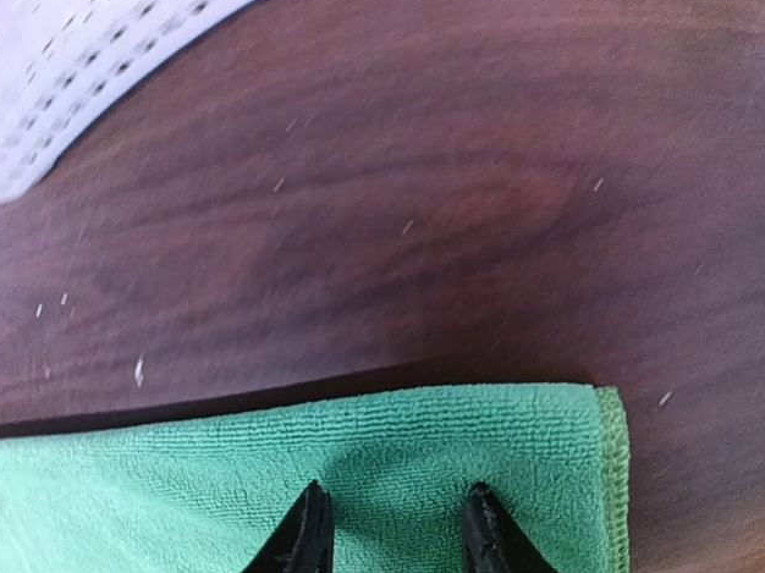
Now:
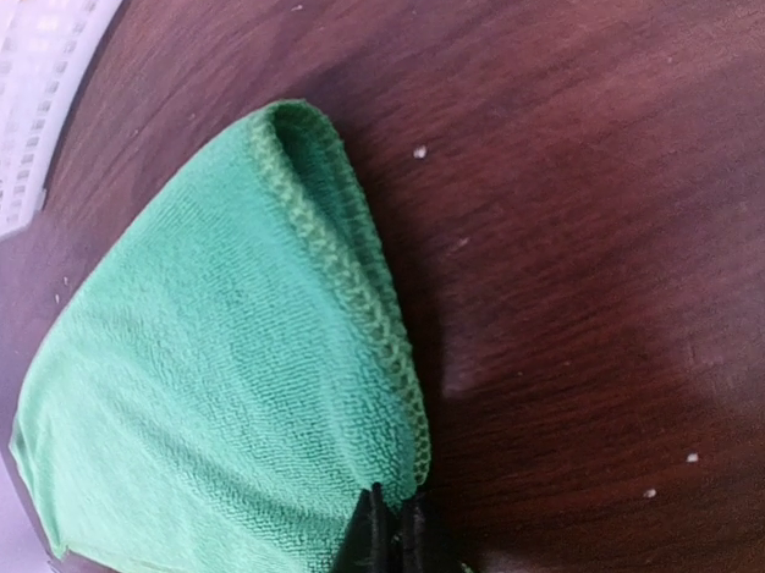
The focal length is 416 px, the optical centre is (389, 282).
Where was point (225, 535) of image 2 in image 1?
out of view
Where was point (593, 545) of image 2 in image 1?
out of view
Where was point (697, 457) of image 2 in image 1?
out of view
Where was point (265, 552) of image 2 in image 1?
out of view
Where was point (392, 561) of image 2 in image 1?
on the gripper
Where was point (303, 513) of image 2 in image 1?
out of view
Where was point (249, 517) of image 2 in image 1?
out of view
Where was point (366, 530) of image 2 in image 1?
on the gripper
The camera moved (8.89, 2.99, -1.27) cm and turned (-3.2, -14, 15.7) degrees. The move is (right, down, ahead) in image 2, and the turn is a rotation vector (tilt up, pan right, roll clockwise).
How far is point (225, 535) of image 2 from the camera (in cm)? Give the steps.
Match in image 1: out of view, so can't triangulate
Depth ≈ 12.1 cm
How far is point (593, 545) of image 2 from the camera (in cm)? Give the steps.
Match in image 1: out of view, so can't triangulate
Depth ≈ 7.2 cm
